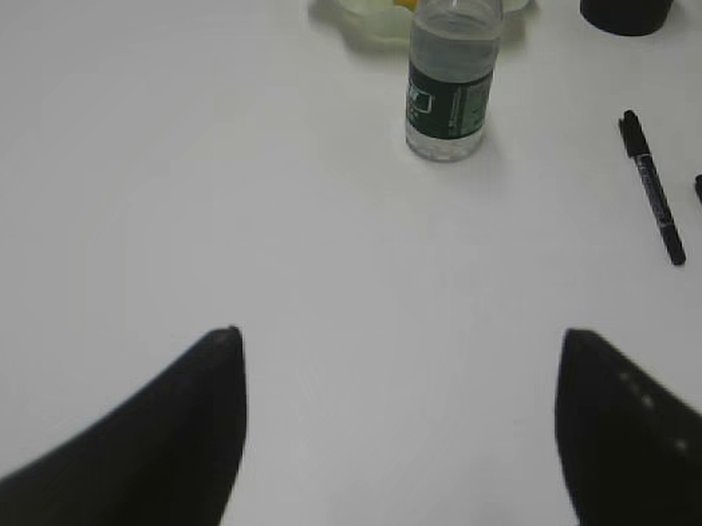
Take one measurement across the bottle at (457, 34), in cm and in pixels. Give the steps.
Real size ≈ 5.6 cm
Edge pixels: (411, 27), (499, 41)
Size in the image = √((499 − 411)² + (41 − 27)²) = 89 px
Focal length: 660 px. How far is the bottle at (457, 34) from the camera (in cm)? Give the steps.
Depth = focal length × real size ÷ size in the image = 660 × 5.6 ÷ 89 = 41.5 cm
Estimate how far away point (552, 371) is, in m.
0.382
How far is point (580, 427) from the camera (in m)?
0.106
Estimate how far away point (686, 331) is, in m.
0.402
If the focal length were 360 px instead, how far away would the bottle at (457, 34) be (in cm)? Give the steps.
Depth = focal length × real size ÷ size in the image = 360 × 5.6 ÷ 89 = 22.7 cm
